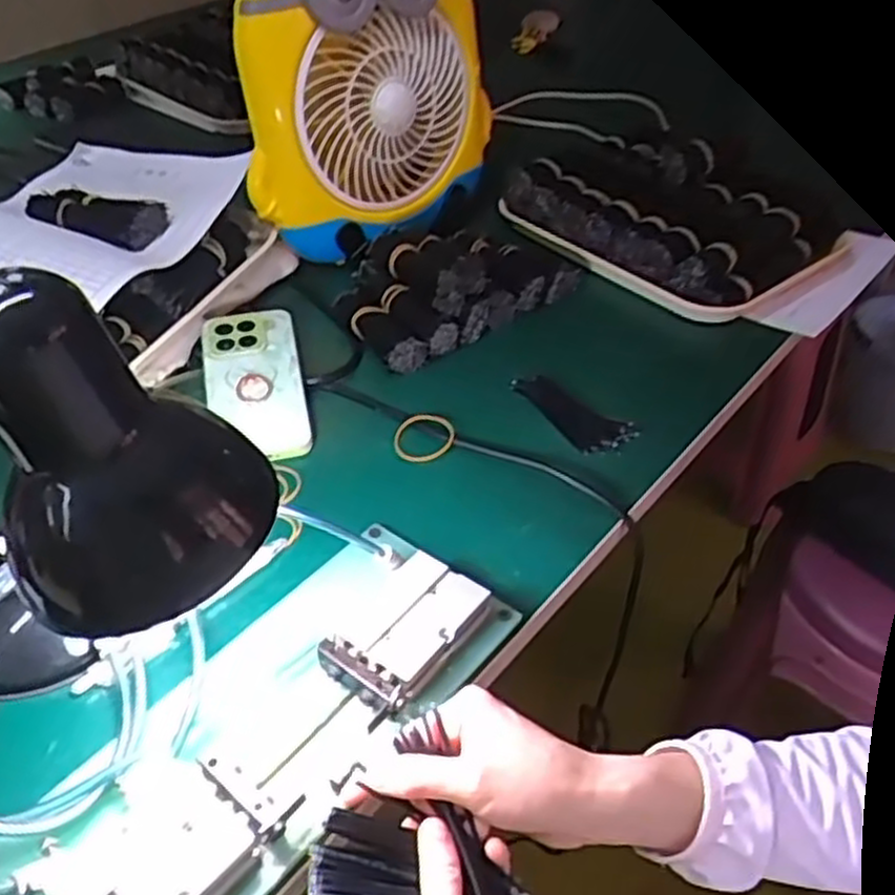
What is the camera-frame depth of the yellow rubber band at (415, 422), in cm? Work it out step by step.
Opposite edges: (393, 438), (456, 438)
True size across the line of sight ≈ 4.7 cm
Size in pixels = 456 - 393 = 63 px
Focal length ≈ 830 px
Depth = focal length · true size / size in pixels = 830 · 4.7 / 63 = 61.9 cm
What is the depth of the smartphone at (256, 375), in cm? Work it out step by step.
Opposite edges: (246, 312), (273, 461)
True size across the line of sight ≈ 11.8 cm
Size in pixels = √((273 - 246)² + (461 - 312)²) = 151 px
Depth = focal length · true size / size in pixels = 830 · 11.8 / 151 = 64.9 cm
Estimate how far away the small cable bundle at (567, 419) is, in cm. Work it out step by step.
Opposite edges: (512, 380), (627, 443)
True size across the line of sight ≈ 10.0 cm
Size in pixels = √((627 - 512)² + (443 - 380)²) = 131 px
Depth = focal length · true size / size in pixels = 830 · 10.0 / 131 = 63.4 cm
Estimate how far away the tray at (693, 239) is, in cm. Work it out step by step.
Opposite edges: (498, 202), (845, 251)
True size across the line of sight ≈ 33.8 cm
Size in pixels = √((845 - 498)² + (251 - 202)²) = 350 px
Depth = focal length · true size / size in pixels = 830 · 33.8 / 350 = 80.2 cm
